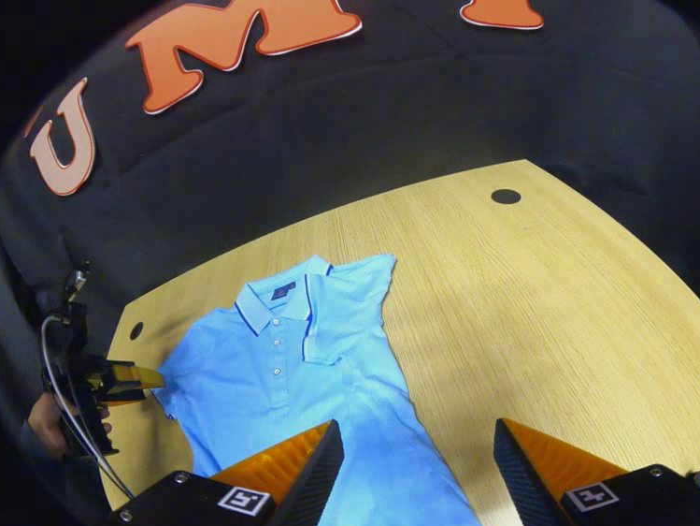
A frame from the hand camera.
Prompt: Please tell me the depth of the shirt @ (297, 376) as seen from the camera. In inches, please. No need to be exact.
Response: ~12 in

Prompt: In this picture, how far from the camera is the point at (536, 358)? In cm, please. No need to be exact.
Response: ~24 cm

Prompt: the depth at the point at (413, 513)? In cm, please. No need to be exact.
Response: ~16 cm

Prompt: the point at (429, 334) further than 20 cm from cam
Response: Yes

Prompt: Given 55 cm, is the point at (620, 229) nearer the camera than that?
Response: Yes

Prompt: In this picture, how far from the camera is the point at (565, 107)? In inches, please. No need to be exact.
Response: ~16 in

